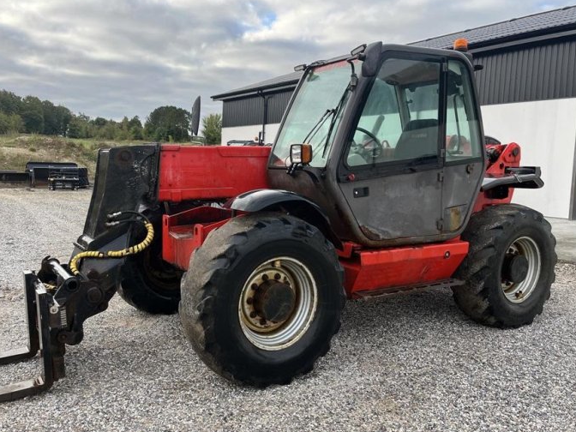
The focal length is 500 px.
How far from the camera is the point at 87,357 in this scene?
3.85 m

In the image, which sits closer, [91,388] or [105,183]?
[91,388]

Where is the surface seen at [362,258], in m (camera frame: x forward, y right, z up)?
(3.95, 0.58, -0.33)

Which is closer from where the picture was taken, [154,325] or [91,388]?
[91,388]

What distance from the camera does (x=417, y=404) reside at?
327 centimetres

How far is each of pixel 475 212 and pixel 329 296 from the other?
2.15 m

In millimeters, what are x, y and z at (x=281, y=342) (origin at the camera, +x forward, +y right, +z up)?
(3547, -47, -889)

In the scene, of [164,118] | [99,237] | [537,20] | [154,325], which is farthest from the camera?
[537,20]

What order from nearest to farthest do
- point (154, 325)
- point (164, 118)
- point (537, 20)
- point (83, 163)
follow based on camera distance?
point (154, 325) < point (164, 118) < point (537, 20) < point (83, 163)

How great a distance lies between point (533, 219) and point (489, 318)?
3.50 ft

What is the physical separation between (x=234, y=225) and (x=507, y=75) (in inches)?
525

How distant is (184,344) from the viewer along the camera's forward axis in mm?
4126

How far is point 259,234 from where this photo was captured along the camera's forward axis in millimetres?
3352

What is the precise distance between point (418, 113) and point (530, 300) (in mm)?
2161

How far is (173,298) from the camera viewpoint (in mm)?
4762

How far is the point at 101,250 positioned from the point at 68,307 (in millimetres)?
566

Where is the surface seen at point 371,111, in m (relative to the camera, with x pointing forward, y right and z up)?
(3.98, 0.66, 0.82)

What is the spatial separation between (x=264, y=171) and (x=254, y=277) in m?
1.36

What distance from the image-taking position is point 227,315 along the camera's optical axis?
3.22 m

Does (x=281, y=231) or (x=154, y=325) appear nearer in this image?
(x=281, y=231)

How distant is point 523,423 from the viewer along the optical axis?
3073mm

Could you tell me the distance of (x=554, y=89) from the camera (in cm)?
1330

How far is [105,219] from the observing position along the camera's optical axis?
392cm
